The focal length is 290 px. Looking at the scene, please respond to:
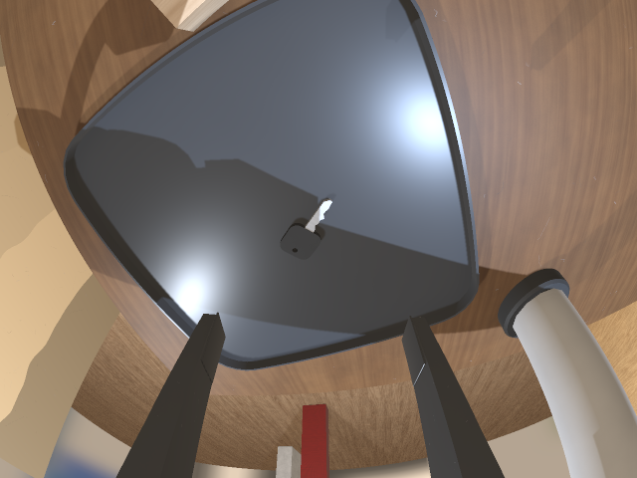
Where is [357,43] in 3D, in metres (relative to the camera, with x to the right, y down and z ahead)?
(0.022, -0.110, 0.137)

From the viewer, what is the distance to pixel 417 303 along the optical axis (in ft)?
0.814

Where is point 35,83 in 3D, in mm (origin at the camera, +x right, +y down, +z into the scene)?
(-231, -127, 130)

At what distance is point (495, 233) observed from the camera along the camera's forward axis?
210 millimetres

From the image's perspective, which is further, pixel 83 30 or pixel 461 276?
pixel 461 276

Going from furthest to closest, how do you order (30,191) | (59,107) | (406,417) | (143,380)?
(406,417) → (143,380) → (30,191) → (59,107)

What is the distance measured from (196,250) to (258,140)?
10.2 cm

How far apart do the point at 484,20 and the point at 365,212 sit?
15.6 cm

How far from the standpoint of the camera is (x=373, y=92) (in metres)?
0.153

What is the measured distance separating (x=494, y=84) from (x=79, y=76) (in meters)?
0.289

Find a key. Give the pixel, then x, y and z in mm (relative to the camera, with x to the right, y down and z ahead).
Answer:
(305, 235), at (-9, -2, 204)

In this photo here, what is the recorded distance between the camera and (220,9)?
0.412 ft

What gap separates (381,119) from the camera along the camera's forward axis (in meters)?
0.162

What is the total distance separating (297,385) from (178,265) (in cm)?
21.8

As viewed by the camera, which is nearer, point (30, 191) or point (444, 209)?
point (444, 209)

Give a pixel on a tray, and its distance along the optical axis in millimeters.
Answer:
(266, 166), 180 millimeters

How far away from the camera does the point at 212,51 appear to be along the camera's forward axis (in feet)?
0.452

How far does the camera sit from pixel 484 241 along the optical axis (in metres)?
0.215

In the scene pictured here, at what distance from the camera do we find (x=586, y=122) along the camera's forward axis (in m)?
0.151
